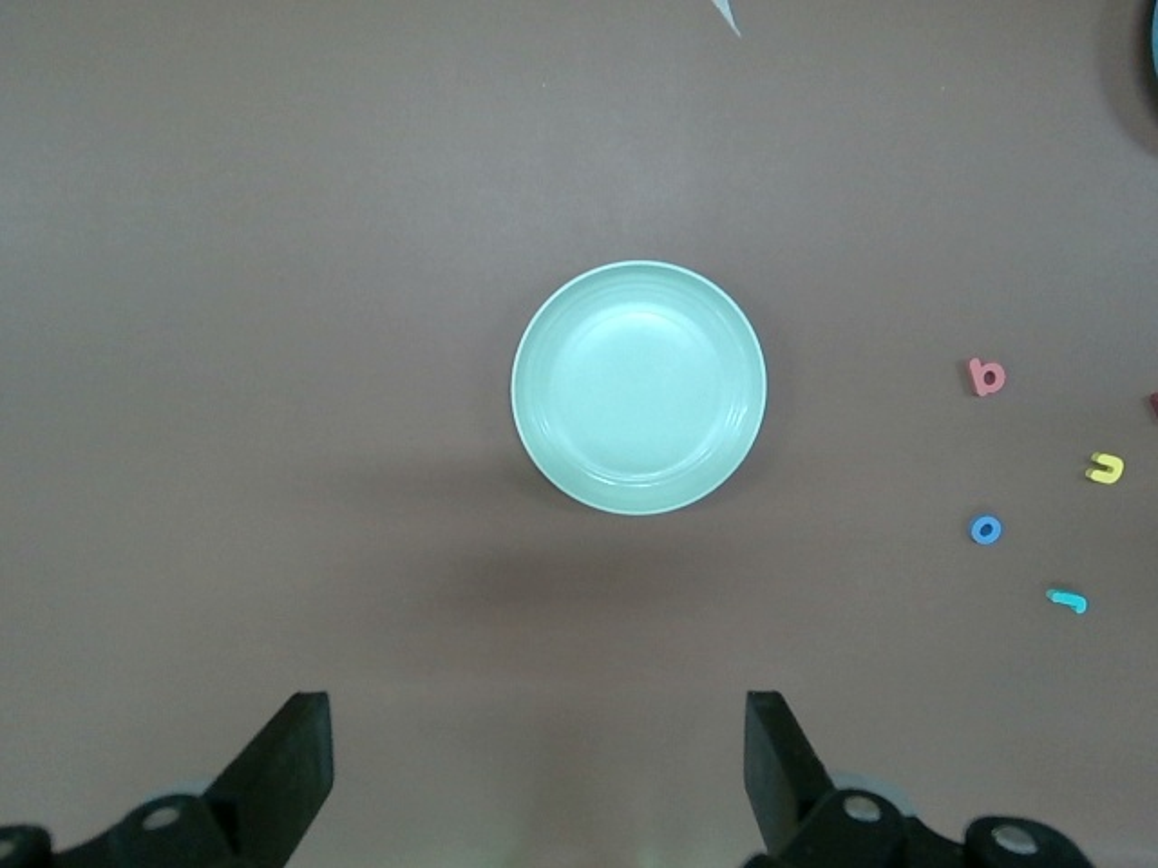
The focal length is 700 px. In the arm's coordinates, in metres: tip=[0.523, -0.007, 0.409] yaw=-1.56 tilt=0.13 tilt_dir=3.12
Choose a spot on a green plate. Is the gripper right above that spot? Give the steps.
Green plate: pixel (637, 387)
Where the gripper would land: (573, 409)
Error right in the picture ≈ 0.052 m
Error up in the picture ≈ 0.016 m
Picture right, in the arm's axes = (cos(yaw), sin(yaw)) = (cos(-1.56), sin(-1.56)) = (0.011, -1.000)
Picture up, in the arm's axes = (-sin(yaw), cos(yaw)) = (1.000, 0.011)
Move = error right × picture right + error up × picture up = 0.052 × (0.011, -1.000) + 0.016 × (1.000, 0.011) = (0.017, -0.052) m
Target = tip + move = (0.523, -0.007) + (0.017, -0.052) = (0.540, -0.059) m
Distance to move = √(0.017² + (-0.052)²) = 0.055 m
Lined up (within 0.02 m)? 0.055 ≥ 0.02, so no
